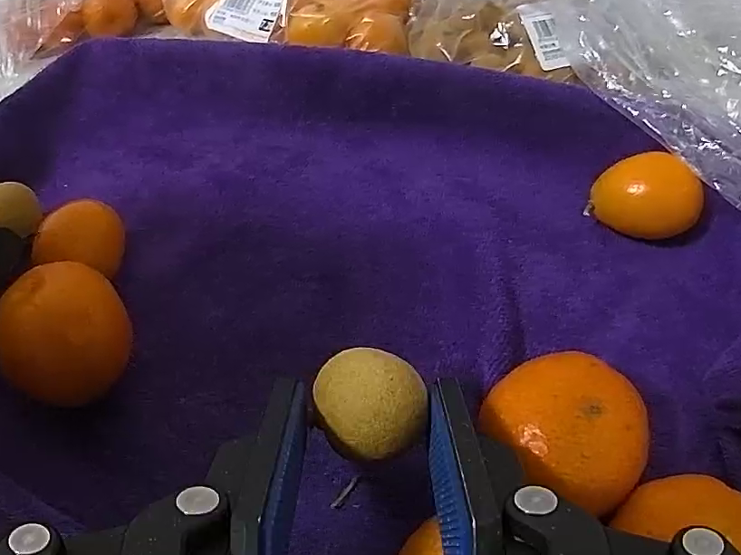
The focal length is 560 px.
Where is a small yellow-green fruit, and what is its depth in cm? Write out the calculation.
Pixel: (367, 390)
Edges: (314, 404), (427, 404)
Size in the image = 427 − 314 = 113 px
Physical size ≈ 2.3 cm
Depth = focal length × physical size / size in the image = 560 × 2.3 / 113 = 11.4 cm
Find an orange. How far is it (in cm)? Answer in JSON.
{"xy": [573, 419], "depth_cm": 10.9}
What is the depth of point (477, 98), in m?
0.21
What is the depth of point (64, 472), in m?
0.13
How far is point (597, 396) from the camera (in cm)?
11.1
